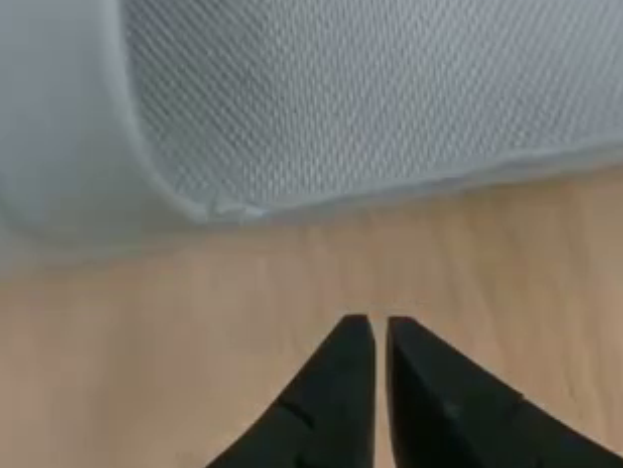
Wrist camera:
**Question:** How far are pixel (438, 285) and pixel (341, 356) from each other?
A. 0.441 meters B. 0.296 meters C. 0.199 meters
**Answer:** C

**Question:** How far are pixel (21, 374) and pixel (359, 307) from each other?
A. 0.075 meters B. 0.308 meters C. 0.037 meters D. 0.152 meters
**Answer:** D

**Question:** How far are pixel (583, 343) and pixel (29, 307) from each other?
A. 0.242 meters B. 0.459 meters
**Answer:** A

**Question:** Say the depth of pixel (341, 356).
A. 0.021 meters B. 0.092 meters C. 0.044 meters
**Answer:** B

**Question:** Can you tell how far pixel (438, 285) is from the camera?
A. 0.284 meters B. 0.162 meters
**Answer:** A

